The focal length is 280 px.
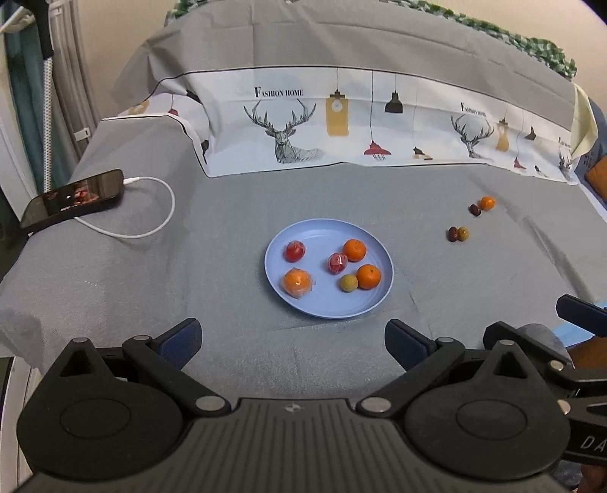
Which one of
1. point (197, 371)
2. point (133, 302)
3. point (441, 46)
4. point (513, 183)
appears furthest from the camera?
point (513, 183)

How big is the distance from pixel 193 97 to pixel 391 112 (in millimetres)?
536

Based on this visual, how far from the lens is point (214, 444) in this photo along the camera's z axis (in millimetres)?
46

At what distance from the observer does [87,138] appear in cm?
62.9

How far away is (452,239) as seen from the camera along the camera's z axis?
0.50 m

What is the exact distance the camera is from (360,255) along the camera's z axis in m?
0.44

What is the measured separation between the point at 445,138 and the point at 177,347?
0.92 metres

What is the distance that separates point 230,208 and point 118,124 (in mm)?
304

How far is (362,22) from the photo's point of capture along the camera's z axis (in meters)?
0.55

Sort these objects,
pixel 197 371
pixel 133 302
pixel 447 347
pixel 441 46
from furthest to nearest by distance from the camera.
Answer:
pixel 441 46, pixel 197 371, pixel 133 302, pixel 447 347

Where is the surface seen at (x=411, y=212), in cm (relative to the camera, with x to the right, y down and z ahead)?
(24.2, -8.3, 55.5)

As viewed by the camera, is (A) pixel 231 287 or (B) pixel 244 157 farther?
(B) pixel 244 157

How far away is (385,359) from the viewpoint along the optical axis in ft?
1.12

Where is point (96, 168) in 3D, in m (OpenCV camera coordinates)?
(-0.305, -0.128, 0.340)

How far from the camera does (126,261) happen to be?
0.29 m

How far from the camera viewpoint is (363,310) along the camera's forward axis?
0.39 metres

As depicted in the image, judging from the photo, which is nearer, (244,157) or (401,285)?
(401,285)

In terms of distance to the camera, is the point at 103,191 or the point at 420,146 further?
the point at 420,146

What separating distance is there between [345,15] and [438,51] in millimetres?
292

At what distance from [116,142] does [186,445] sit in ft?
1.73

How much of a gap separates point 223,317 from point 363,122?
2.079ft

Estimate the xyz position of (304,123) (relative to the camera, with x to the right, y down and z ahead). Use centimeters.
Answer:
(2.2, -34.7, 70.0)

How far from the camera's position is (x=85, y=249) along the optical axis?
0.833 feet
